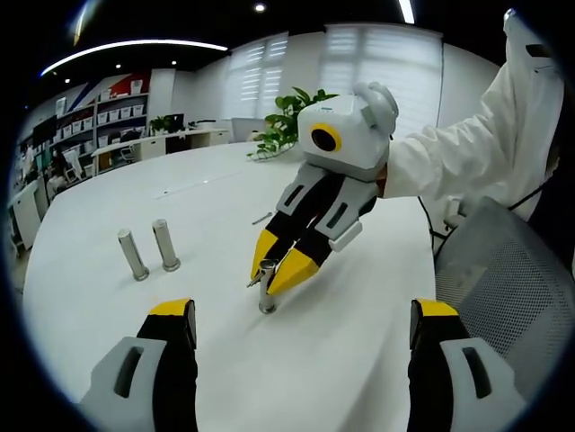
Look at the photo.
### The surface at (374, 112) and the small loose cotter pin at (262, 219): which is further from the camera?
the small loose cotter pin at (262, 219)

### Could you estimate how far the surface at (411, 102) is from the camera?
roughly 164.0 centimetres

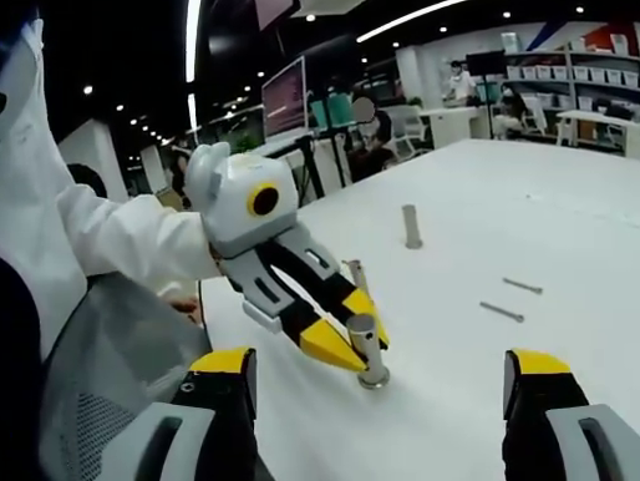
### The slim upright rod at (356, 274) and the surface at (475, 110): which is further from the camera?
the surface at (475, 110)

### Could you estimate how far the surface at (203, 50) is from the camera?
roughly 323.9 centimetres

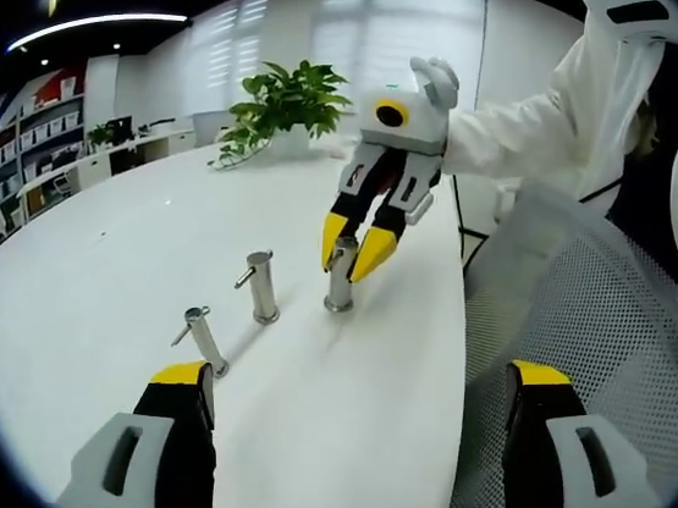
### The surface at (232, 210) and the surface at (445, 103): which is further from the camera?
the surface at (232, 210)

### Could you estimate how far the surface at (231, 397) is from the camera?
roughly 15.9 centimetres

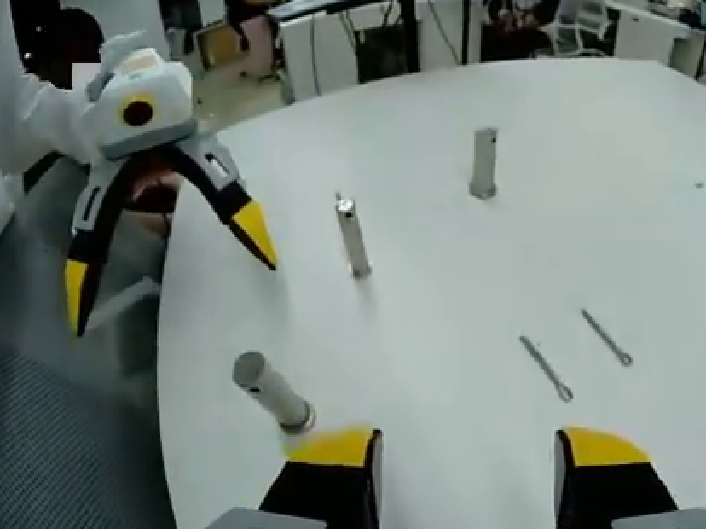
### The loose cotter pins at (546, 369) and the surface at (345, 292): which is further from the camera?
the surface at (345, 292)

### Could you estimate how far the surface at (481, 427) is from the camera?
roughly 17.8 centimetres

